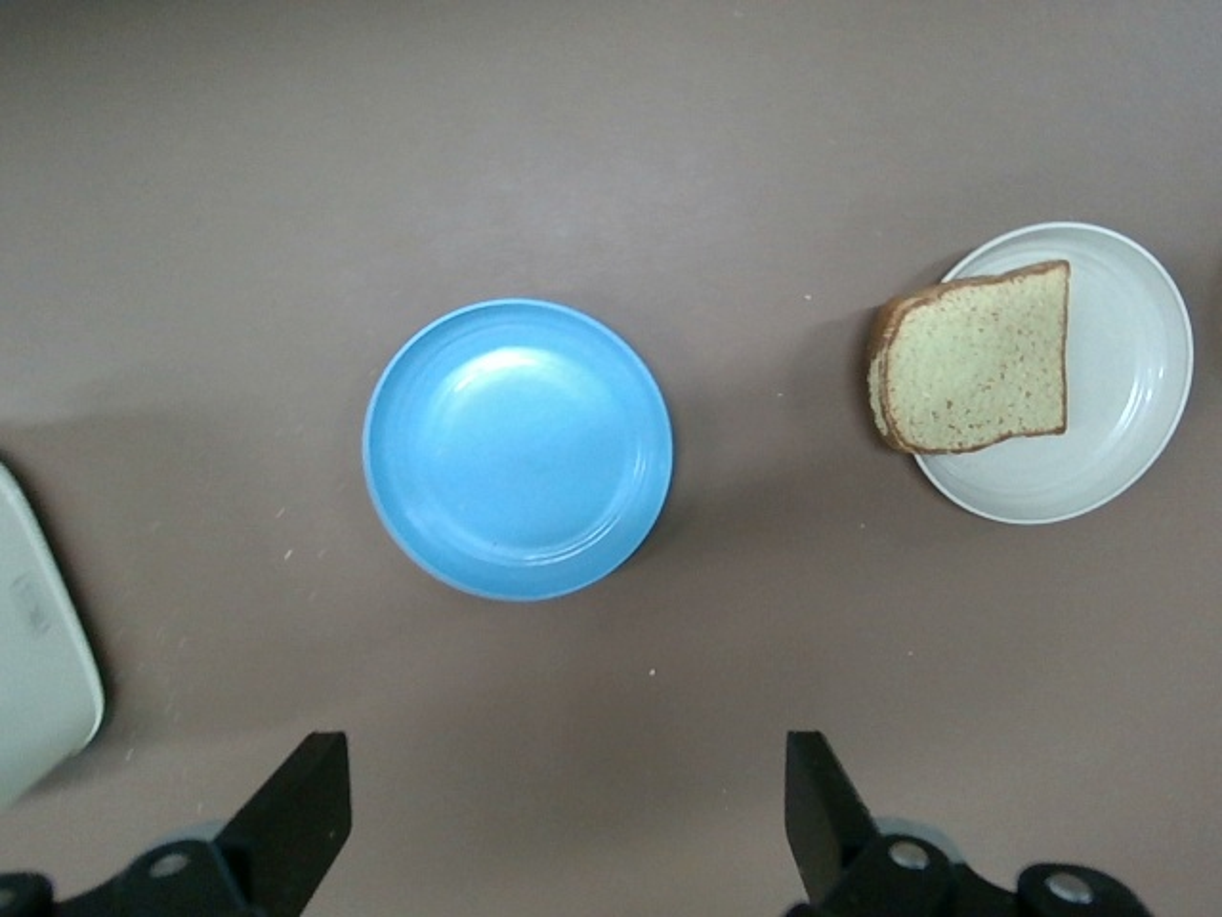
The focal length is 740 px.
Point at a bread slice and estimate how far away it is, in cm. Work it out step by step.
Position in the image: (965, 377)
Edge pixels: (959, 281), (991, 444)
Apparent size = sqrt((991 - 959)^2 + (444 - 281)^2) = 166 px
Actual size ≈ 10.9 cm
Depth = focal length * actual size / apparent size = 740 * 10.9 / 166 = 48.6 cm
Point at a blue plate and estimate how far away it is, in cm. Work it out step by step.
Position in the image: (520, 449)
Edge pixels: (365, 449), (671, 449)
Apparent size = 671 - 365 = 306 px
Actual size ≈ 19.9 cm
Depth = focal length * actual size / apparent size = 740 * 19.9 / 306 = 48.1 cm
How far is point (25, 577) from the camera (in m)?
0.468
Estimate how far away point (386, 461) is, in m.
0.486
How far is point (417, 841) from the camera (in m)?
0.562
